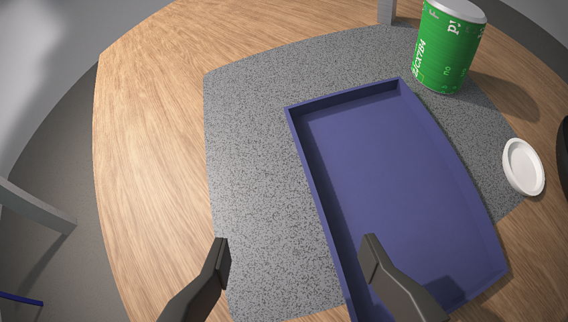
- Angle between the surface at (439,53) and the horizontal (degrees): 90 deg
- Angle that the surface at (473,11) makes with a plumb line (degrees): 90 deg
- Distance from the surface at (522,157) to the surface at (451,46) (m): 0.156 m
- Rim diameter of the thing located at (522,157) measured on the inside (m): 0.062 m
